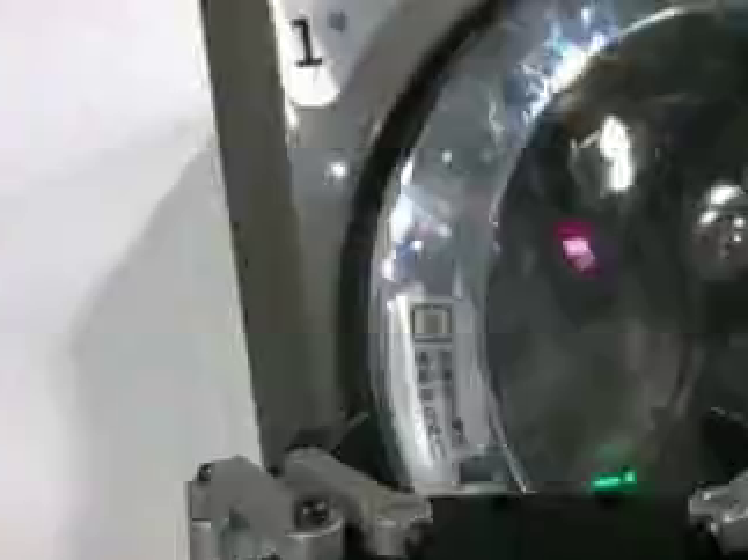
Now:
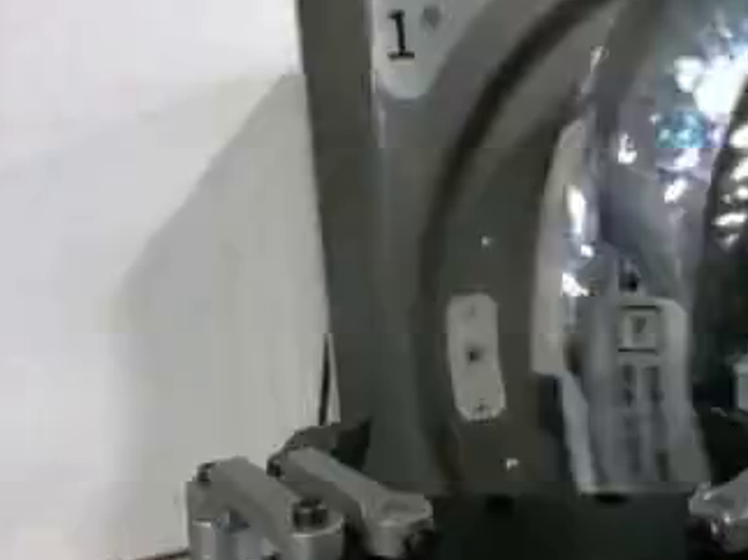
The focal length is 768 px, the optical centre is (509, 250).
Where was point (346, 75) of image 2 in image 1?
[254, 87]
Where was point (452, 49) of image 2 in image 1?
[361, 55]
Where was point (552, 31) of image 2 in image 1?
[465, 32]
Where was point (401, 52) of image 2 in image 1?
[308, 59]
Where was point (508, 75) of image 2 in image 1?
[421, 78]
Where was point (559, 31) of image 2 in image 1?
[472, 32]
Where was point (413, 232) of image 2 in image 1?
[328, 243]
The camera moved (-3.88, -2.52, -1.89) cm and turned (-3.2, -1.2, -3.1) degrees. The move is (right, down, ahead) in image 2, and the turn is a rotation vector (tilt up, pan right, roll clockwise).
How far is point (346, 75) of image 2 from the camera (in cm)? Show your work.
Match in image 1: (254, 87)
Lens distortion: small
With the camera's turn undone = (254, 87) rotated by (3.2, 1.2, 3.1) degrees = (279, 30)
Parallax in x = 279 - 346 = -67 px
Pixels from centre = 279 - 509 = -230 px
Depth = (focal length * move right - pixels from centre * move ahead) / parallax = (768 * (-3.88) - (-230) * (-1.89)) / (-67) = (-2979.84 - 434.7) / (-67) = -3414.54 / (-67) = 51.0 cm
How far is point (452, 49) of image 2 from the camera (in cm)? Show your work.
Match in image 1: (361, 55)
Lens distortion: small
With the camera's turn undone = (361, 55) rotated by (3.2, 1.2, 3.1) degrees = (387, 2)
Parallax in x = 387 - 452 = -65 px
Pixels from centre = 387 - 509 = -122 px
Depth = (focal length * move right - pixels from centre * move ahead) / parallax = (768 * (-3.88) - (-122) * (-1.89)) / (-65) = (-2979.84 - 230.58) / (-65) = -3210.42 / (-65) = 49.4 cm
